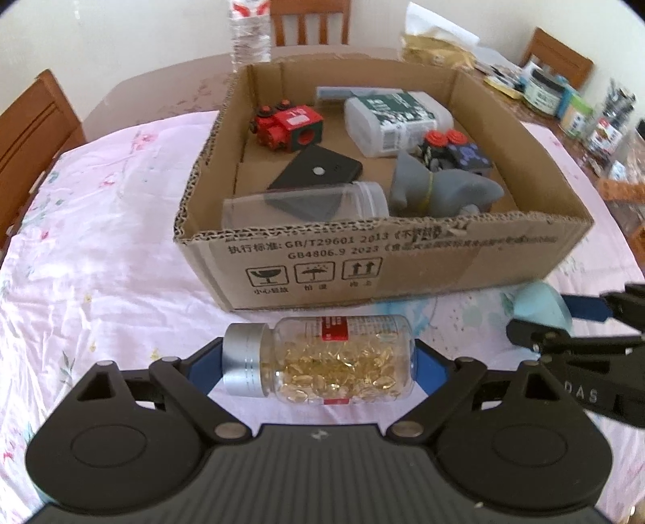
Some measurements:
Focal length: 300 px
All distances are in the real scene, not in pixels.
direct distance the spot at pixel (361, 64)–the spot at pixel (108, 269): 31.6 cm
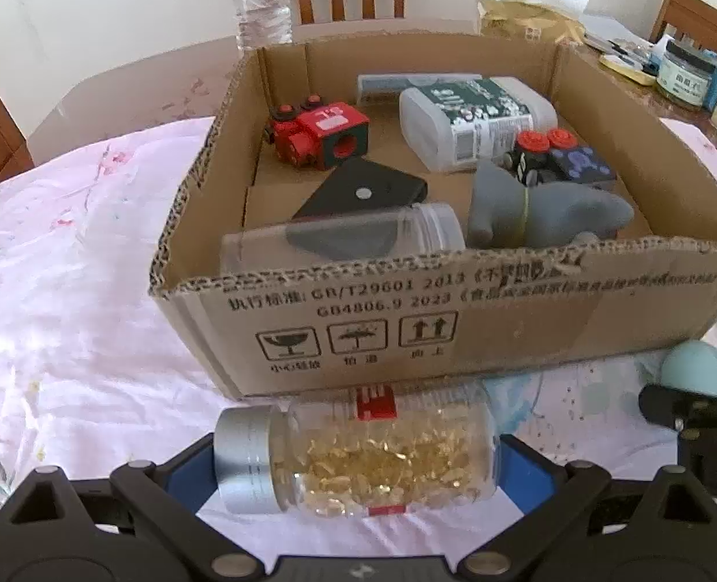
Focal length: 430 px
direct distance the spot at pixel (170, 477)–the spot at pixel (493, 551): 7.9 cm
